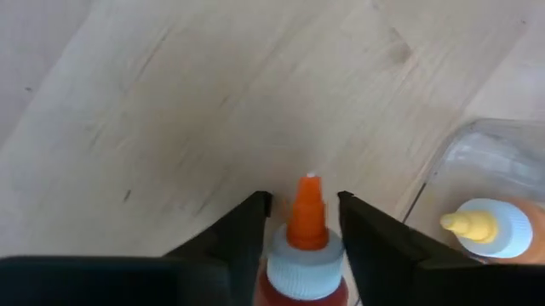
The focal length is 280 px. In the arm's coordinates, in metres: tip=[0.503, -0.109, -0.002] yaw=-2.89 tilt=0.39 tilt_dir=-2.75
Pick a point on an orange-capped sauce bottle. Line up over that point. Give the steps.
Orange-capped sauce bottle: pixel (304, 250)
Where the gripper would land: (300, 204)
Error right in the image ~ -0.009 m
Error up in the image ~ -0.005 m
Image right, in the arm's axes = (cos(yaw), sin(yaw)) = (cos(-2.89), sin(-2.89)) = (-0.969, -0.249)
Image up, in the arm's axes = (-sin(yaw), cos(yaw)) = (0.249, -0.969)
Move = error right * image right + error up * image up = -0.009 * (-0.969, -0.249) + (-0.005) * (0.249, -0.969) = (0.007, 0.007) m
New position = tip + move = (0.503, -0.109) + (0.007, 0.007) = (0.510, -0.102) m
Length of the move = sqrt(0.007**2 + 0.007**2) = 0.010 m
Lined up to begin with (within 0.02 m)? 0.010 < 0.02, so yes
